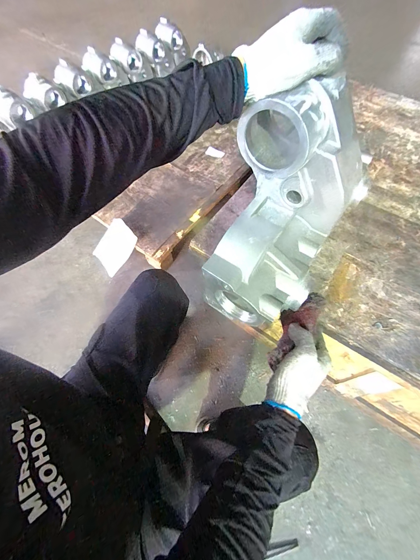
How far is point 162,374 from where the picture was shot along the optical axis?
972mm

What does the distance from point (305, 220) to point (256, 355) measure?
0.686 metres

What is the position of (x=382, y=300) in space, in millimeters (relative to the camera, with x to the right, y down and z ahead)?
(355, 42, 519)

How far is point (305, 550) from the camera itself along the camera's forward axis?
780 mm

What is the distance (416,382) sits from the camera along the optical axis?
18.17 inches

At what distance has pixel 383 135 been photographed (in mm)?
788

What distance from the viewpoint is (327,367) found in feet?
1.198

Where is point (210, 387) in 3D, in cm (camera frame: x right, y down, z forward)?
(0.1, 40.4, 95.1)

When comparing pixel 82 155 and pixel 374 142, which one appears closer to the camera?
pixel 82 155

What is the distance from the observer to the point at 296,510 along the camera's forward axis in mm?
823

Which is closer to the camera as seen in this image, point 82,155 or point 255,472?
point 82,155

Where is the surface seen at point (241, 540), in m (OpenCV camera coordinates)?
(0.034, 0.280, 0.276)

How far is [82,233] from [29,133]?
3.754ft

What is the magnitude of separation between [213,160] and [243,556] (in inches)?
56.99

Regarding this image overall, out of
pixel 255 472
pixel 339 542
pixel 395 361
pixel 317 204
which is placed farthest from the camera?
pixel 339 542

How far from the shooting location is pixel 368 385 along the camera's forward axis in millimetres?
762

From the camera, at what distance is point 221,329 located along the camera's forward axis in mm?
1047

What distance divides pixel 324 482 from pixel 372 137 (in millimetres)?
1124

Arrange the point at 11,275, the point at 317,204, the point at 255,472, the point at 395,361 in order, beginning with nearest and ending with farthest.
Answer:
the point at 255,472 → the point at 317,204 → the point at 395,361 → the point at 11,275

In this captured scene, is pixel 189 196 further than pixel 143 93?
Yes

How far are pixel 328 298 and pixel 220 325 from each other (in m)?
0.586

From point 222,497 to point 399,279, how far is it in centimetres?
52.5

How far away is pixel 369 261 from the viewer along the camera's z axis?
22.24 inches
